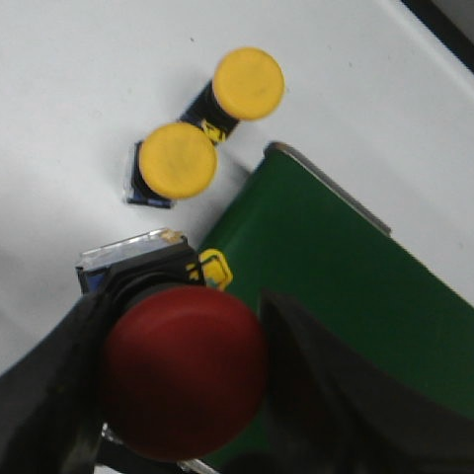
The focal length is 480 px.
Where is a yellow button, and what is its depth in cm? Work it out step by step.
Position in the image: (249, 86)
Endpoints: (223, 108), (274, 58)
Size in pixels = sqrt((274 - 223)^2 + (108 - 58)^2) = 71 px
True size: about 3.8 cm
Distance from the camera = focal length * true size / size in pixels = 480 * 3.8 / 71 = 25.7 cm
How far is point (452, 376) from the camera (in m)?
0.269
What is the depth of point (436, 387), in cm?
26.6
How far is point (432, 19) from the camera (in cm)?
36.3
